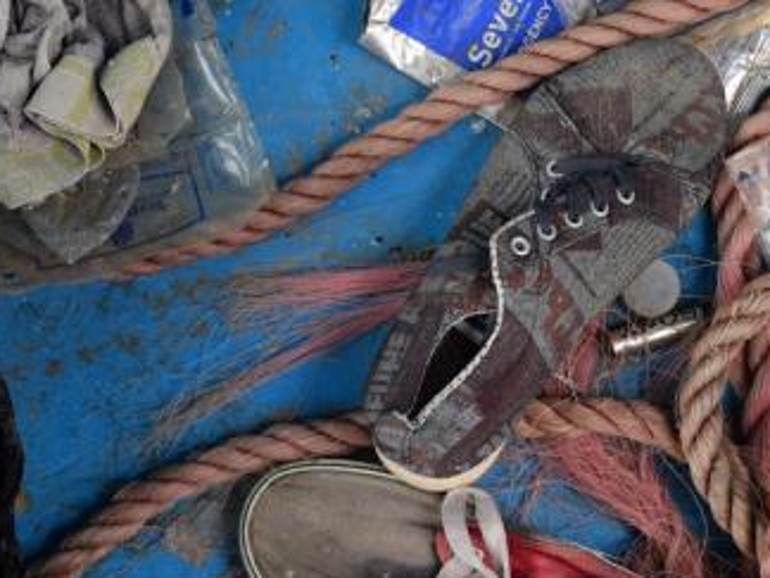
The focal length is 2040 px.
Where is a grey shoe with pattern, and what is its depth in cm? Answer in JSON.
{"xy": [543, 250], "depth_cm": 97.1}
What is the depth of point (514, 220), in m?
0.976
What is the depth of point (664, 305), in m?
1.024
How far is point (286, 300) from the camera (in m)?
1.023
